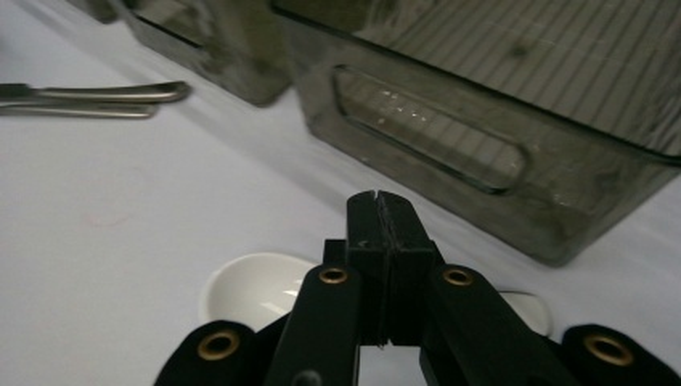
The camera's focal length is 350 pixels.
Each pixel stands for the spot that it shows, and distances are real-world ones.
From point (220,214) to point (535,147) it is 6 in.
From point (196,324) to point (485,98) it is 6 in.
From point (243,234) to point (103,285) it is 3 in.
